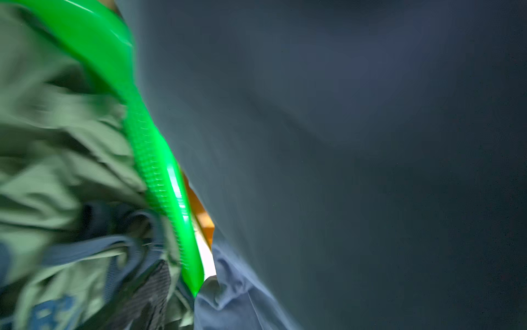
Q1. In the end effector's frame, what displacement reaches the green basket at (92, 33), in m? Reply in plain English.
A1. The move that takes the tool tip to the green basket at (92, 33), in its own frame, is 0.145 metres left, 0.109 metres up and 0.127 metres forward.

